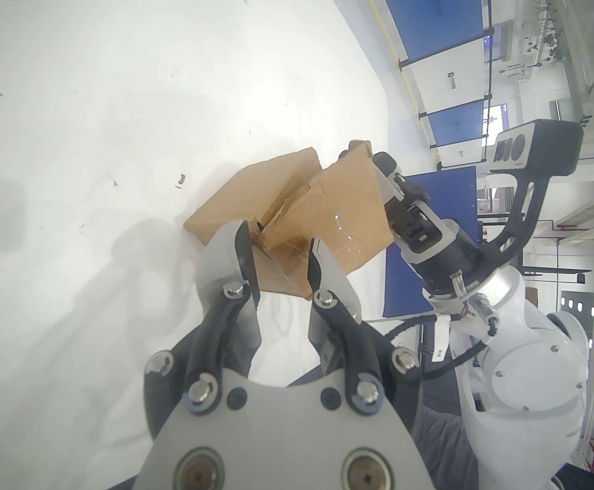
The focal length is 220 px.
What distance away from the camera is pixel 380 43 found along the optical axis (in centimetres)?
261.4

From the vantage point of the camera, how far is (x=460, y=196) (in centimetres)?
53.1

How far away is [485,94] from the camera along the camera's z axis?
10.357 feet

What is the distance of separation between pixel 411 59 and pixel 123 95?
4.147m

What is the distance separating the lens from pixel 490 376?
179 mm

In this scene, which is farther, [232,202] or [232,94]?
[232,94]

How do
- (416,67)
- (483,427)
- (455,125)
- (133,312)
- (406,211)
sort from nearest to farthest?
(133,312), (406,211), (483,427), (416,67), (455,125)

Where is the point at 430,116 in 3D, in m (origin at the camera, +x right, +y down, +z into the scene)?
(2.551, -2.298, 3.837)

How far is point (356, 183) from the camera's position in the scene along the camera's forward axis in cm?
14.0

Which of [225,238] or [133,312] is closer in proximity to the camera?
[225,238]

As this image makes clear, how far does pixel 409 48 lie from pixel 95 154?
4.086m

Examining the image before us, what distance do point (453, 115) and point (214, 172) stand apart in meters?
5.066

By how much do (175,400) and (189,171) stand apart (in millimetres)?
154

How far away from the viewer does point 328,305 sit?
0.087 metres

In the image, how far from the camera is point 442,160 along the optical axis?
15.872 ft

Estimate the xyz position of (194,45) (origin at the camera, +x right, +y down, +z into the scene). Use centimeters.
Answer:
(-7.7, -16.2, 17.0)

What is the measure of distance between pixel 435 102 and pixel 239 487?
4929 mm

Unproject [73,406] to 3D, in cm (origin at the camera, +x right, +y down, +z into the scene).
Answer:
(-12.1, 9.1, 11.2)

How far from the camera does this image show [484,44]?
2.541 meters

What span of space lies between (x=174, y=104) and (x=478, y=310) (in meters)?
0.280

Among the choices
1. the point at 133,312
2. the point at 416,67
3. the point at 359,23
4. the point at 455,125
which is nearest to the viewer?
the point at 133,312

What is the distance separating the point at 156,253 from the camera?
150mm
